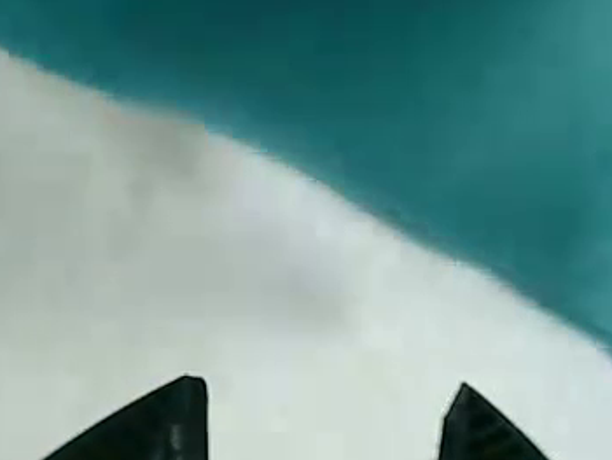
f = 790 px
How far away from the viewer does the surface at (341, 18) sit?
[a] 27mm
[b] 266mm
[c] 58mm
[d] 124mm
[d]
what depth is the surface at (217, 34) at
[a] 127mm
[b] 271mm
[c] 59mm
[a]
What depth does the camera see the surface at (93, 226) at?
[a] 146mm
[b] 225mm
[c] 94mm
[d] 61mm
[a]
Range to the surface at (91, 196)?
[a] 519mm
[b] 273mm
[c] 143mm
[c]
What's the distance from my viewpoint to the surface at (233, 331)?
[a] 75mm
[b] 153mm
[b]
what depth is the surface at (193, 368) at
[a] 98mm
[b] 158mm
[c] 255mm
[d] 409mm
[b]
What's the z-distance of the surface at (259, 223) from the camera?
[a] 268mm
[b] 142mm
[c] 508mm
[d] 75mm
[b]
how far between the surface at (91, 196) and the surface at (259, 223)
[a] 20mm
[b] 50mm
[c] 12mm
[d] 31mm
[d]
